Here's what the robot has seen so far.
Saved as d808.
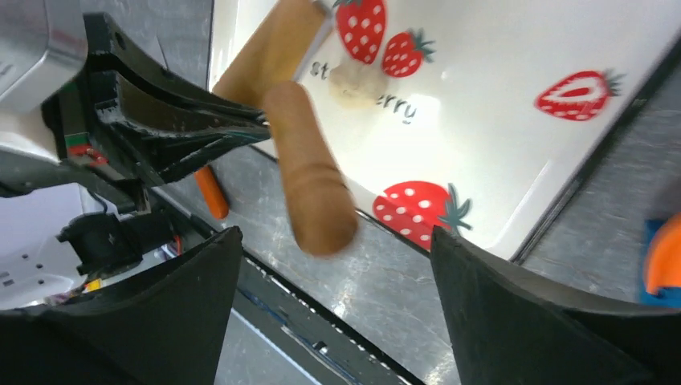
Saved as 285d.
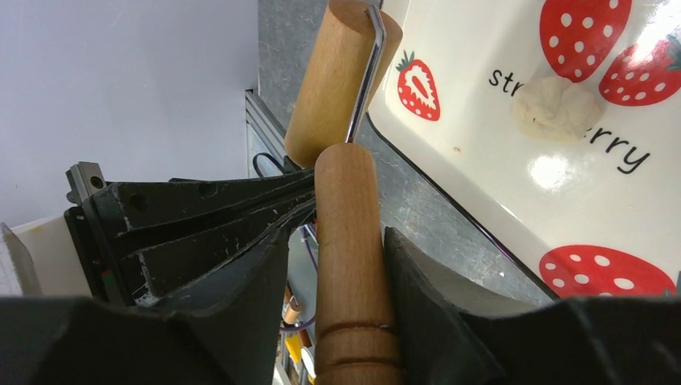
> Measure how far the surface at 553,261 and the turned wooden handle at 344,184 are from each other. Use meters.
0.188
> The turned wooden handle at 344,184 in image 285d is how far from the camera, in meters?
0.143
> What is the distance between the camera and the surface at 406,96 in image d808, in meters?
0.277
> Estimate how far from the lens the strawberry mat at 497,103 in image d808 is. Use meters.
0.243
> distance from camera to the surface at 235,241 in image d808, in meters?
0.141
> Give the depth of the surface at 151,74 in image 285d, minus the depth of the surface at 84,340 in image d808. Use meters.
0.558
